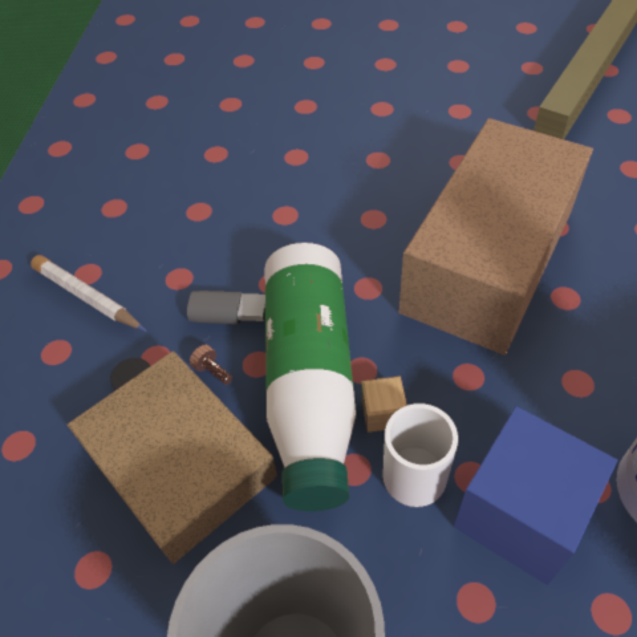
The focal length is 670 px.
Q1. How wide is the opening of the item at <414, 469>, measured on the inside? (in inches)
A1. 1.1 inches.

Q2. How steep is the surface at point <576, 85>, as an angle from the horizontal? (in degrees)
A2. 1°.

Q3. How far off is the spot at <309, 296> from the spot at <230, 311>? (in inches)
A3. 2.3 inches.

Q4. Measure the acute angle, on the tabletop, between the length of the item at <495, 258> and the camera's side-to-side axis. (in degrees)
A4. 61°.

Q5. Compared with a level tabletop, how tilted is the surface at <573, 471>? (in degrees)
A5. 0°.

